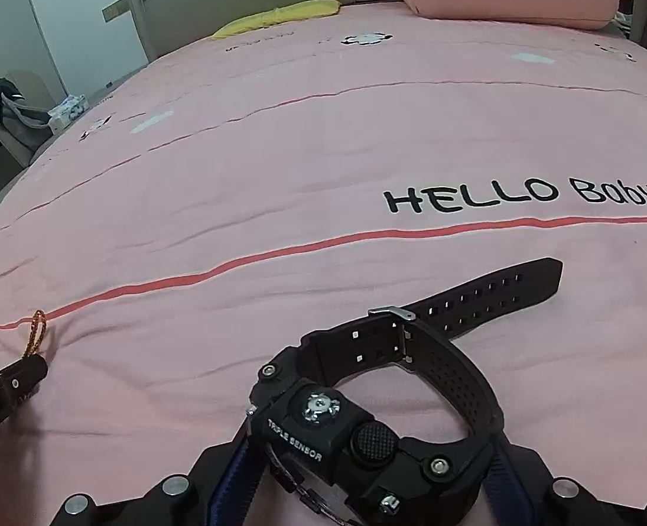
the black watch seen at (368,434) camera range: 80 mm.
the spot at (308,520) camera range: 92 mm.
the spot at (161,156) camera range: 353 mm.
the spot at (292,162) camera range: 257 mm.
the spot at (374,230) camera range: 183 mm.
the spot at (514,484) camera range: 65 mm.
